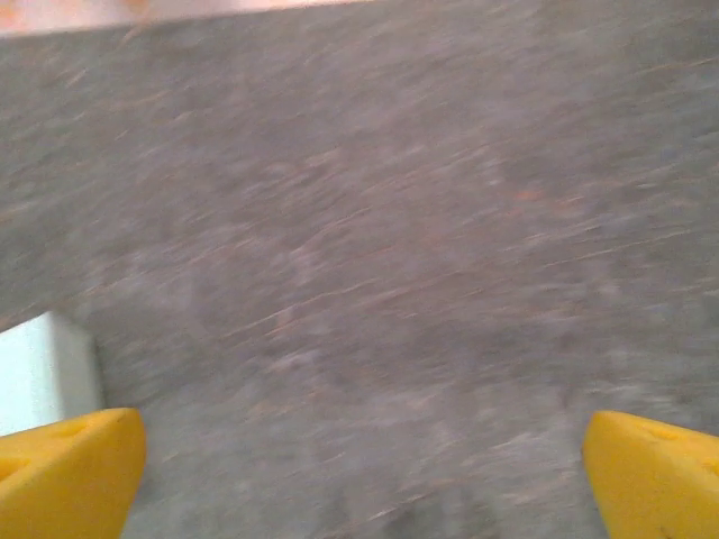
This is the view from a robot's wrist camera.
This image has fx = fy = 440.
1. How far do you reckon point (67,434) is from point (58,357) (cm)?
19.4 cm
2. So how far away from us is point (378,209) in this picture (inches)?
11.9 in
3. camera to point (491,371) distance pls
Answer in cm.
24.0 cm
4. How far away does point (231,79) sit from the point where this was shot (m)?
0.392 m
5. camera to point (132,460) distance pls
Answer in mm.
90 mm
